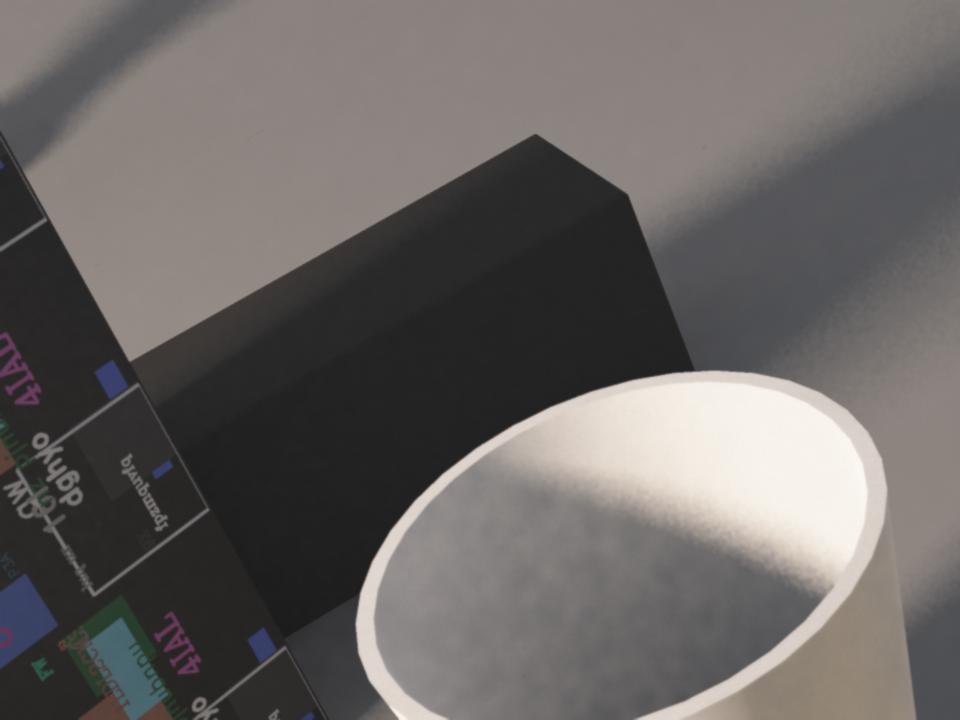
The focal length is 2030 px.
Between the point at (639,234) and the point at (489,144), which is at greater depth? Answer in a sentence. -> In this photo, of the point at (639,234) and the point at (489,144), the more distant one is the point at (489,144).
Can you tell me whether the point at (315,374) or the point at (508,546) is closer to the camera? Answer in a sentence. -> Of the point at (315,374) and the point at (508,546), the camera is closer to the point at (508,546).
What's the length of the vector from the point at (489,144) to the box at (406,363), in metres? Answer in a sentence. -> The vector from the point at (489,144) to the box at (406,363) has a length of 0.202 m.
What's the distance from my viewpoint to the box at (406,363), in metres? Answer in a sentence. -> The box at (406,363) has a depth from the camera of 0.456 m.
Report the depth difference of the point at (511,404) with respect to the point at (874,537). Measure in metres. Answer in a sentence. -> The distance from the camera to the point at (511,404) exceeds that to the point at (874,537) by 0.178 m.
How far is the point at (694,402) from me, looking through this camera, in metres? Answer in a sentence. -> The point at (694,402) lies at roughly 0.345 m from the camera.
